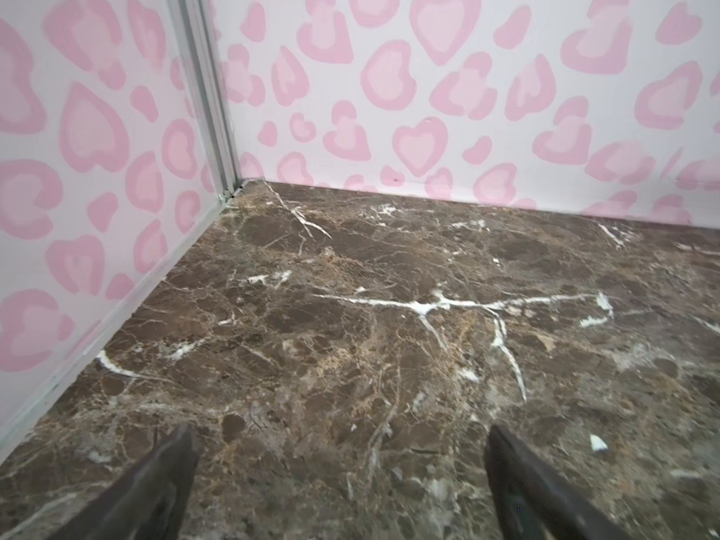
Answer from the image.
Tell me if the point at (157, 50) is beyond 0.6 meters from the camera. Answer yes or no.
No

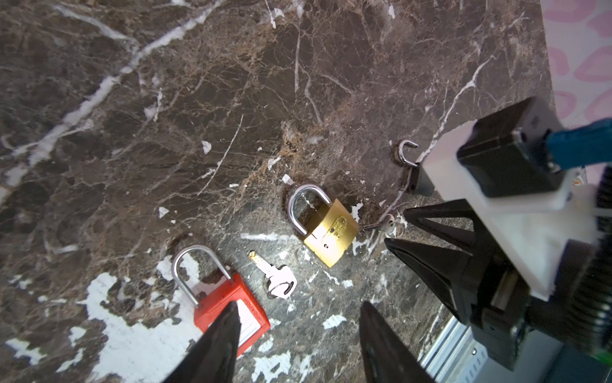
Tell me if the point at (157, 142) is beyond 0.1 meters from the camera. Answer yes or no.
Yes

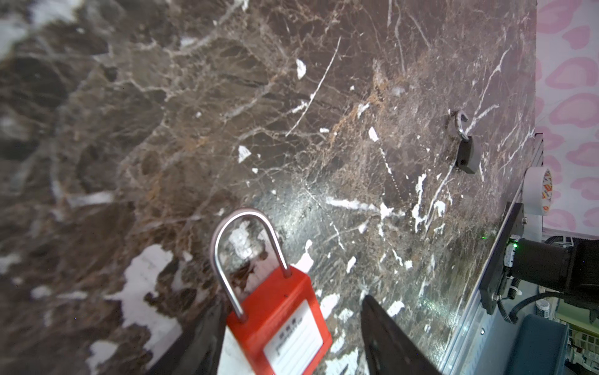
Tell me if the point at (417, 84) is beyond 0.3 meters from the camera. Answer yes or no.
No

